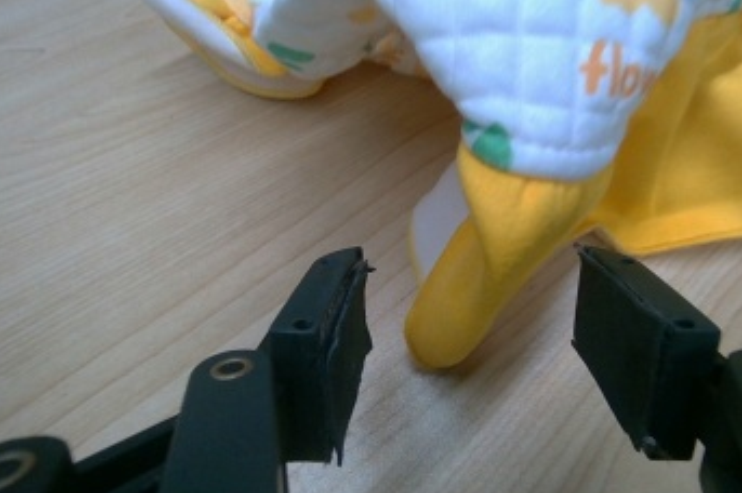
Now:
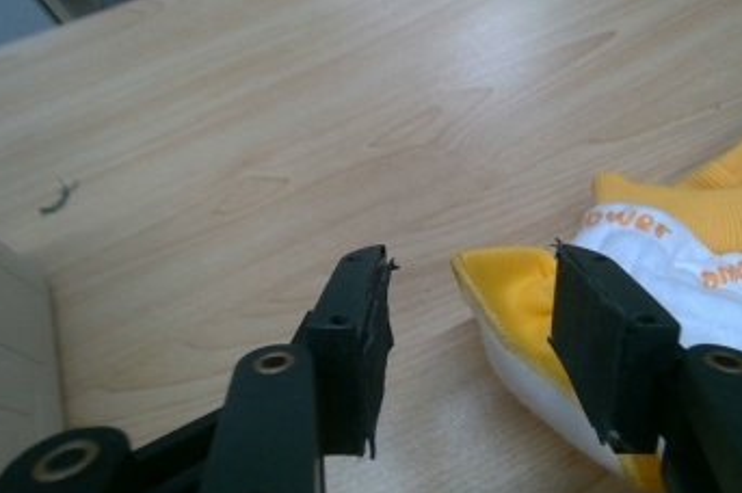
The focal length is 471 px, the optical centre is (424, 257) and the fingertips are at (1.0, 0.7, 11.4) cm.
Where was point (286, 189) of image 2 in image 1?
[43, 57]
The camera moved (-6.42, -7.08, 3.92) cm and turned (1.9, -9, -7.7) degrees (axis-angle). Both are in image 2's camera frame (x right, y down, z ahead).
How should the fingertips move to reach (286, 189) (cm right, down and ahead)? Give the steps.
Match in image 1: (43, 57)
Lens distortion: small
Corrected for the turn = (43, 57) rotated by (-1.9, 9, 7.7) degrees = (181, 55)
Shift in y = 55 - 189 = -134 px
Pixels from centre = 55 - 257 = -202 px
Depth = (focal length * move down - pixels from centre * move ahead) / shift = (471 * (-7.08) - (-202) * 3.92) / (-134) = (-3334.68 - (-791.84)) / (-134) = -2542.84 / (-134) = 19.0 cm
Right of the camera = (x - centre x) * depth / focal length = (286 - 424) * 19.0 / 471 = -5.6 cm
Down from the camera = (y - centre y) * depth / focal length = (189 - 257) * 19.0 / 471 = -2.7 cm
Offset = (right, down, depth) - fingertips = (-5.6, -2.7, 19.0) - (1.0, 0.7, 11.4) = (-6.6, -3.4, 7.6) cm
Would closing now pinch that exact spot? no
